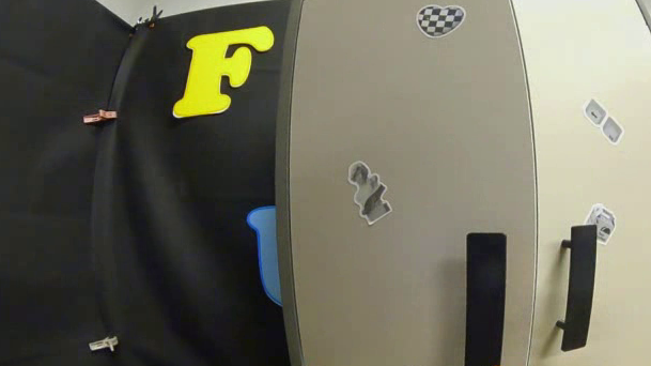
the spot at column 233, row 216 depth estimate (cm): 90.1
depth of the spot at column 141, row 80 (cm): 93.5
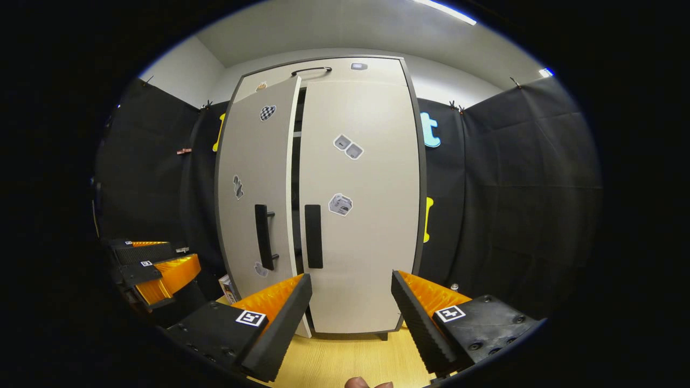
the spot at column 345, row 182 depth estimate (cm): 34.9
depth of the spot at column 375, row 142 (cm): 34.6
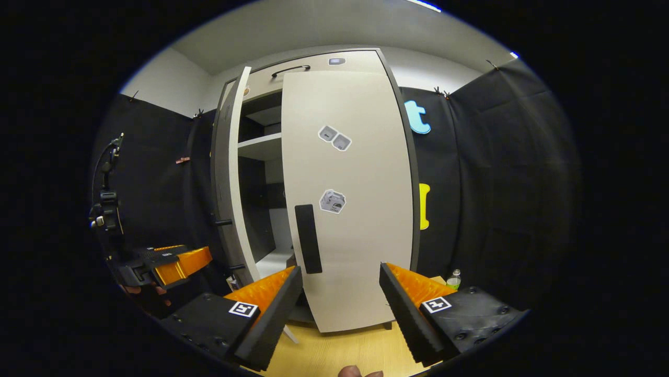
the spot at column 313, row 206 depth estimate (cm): 32.4
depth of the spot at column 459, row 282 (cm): 46.9
